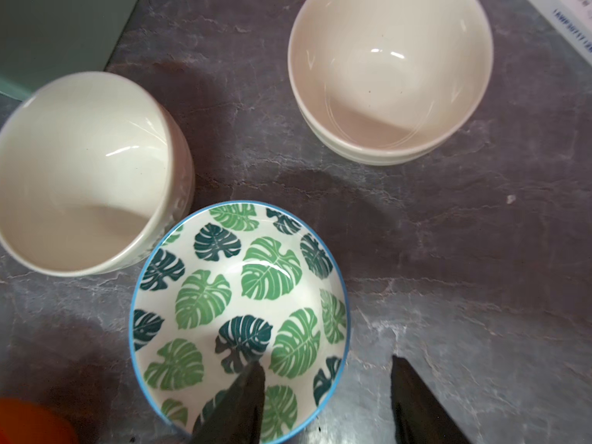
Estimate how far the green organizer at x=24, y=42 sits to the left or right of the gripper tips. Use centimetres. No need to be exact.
Left: 20 cm
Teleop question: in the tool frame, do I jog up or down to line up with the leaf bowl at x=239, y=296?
Down
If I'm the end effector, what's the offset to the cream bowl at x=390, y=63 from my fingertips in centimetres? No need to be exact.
Right: 5 cm, then up: 10 cm, then forward: 17 cm
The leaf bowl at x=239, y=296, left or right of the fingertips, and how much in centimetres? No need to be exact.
Left: 6 cm
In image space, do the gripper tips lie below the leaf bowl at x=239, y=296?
Yes
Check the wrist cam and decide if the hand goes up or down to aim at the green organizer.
Up
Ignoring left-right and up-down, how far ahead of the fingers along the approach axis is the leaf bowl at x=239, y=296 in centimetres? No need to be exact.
9 cm
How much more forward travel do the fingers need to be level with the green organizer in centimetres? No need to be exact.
14 cm
